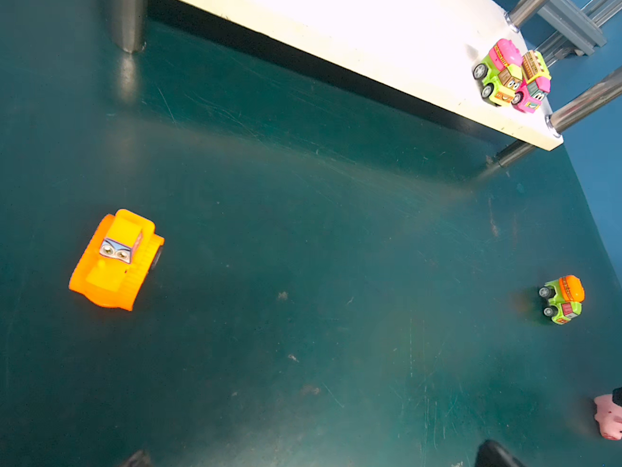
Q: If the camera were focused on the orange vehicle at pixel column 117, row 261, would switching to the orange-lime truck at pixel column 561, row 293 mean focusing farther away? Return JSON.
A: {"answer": "yes"}
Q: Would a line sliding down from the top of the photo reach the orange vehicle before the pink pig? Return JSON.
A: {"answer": "yes"}
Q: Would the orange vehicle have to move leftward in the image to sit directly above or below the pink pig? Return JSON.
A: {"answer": "no"}
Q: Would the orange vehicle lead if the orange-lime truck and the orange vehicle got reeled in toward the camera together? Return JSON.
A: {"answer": "yes"}
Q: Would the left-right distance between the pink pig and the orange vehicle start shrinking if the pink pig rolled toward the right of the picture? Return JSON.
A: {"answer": "no"}
